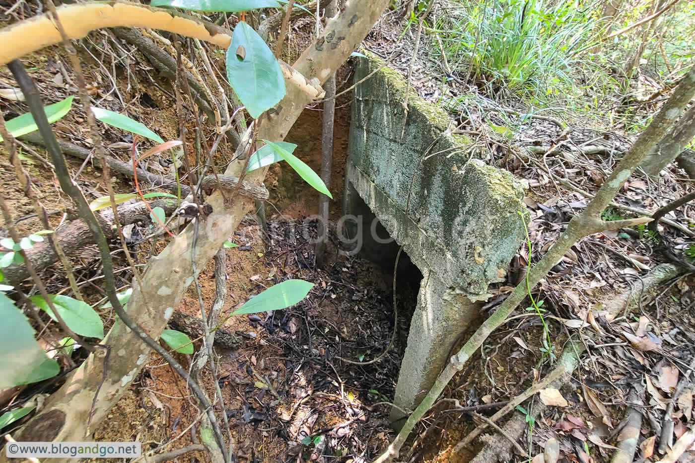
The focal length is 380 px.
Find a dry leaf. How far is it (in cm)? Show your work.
Position in the image: (596, 405)
Edge pixels: (582, 384), (611, 426)
Span in the image = sqrt((611 - 582)**2 + (426 - 384)**2) = 51 px
Physical span ~ 10.8 cm
Depth = focal length * physical span / span in the image = 380 * 10.8 / 51 = 80.5 cm
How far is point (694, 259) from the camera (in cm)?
94.2
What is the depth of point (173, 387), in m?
0.895
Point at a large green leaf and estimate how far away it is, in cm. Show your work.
Position in the image: (253, 71)
Edge pixels: (238, 24), (266, 110)
Span in the image = sqrt((266 - 238)**2 + (110 - 24)**2) = 90 px
Physical span ~ 9.5 cm
Depth = focal length * physical span / span in the image = 380 * 9.5 / 90 = 40.1 cm
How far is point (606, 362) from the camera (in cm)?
83.3
